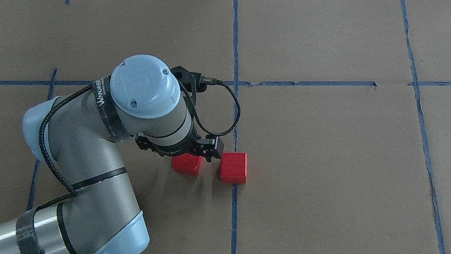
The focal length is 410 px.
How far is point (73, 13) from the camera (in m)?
0.96
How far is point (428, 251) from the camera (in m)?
0.78
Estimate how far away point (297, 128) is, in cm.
86.2
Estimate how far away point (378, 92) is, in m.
0.90
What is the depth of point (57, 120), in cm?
49.0
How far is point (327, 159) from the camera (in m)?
0.84
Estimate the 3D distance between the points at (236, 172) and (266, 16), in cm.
40.4
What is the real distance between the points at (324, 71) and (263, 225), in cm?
36.6
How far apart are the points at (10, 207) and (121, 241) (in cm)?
42.9
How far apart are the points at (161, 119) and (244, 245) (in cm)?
35.9
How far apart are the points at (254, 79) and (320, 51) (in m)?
0.17
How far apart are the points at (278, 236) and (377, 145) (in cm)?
28.2
